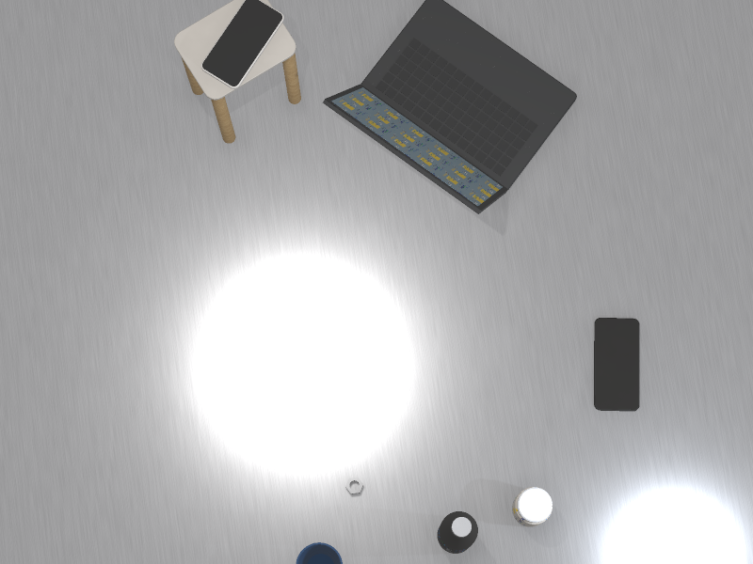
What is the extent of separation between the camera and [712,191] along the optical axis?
10.470 feet

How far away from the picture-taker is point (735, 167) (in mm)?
3199

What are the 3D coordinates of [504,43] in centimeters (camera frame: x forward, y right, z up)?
(322.8, 22.0, 41.1)

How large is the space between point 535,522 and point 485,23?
87.2 centimetres

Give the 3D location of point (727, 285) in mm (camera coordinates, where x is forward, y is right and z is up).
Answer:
(3160, 591, -6)

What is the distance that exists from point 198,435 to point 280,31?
26.94 inches

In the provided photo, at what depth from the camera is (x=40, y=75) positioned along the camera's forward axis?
322.9cm

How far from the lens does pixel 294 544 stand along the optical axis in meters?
3.08

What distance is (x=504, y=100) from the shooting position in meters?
3.21

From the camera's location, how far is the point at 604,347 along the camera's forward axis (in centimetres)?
313.2

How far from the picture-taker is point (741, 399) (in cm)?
312.4

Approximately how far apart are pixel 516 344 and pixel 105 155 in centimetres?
76.9

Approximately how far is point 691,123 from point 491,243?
404 mm

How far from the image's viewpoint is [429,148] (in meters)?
3.12
